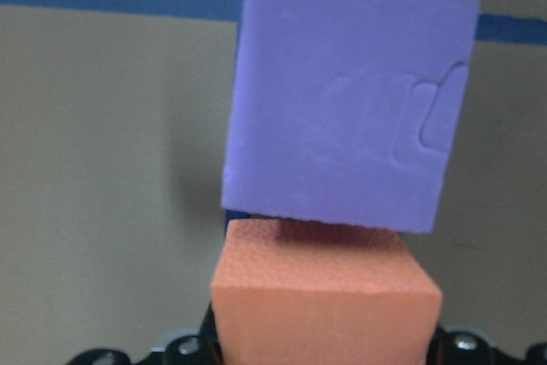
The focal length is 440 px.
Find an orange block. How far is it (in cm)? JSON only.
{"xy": [326, 310], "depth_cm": 10.8}
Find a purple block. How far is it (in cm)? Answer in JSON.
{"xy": [351, 72], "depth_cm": 10.5}
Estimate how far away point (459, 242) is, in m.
0.18
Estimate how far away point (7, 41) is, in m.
0.17
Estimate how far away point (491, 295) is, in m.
0.18
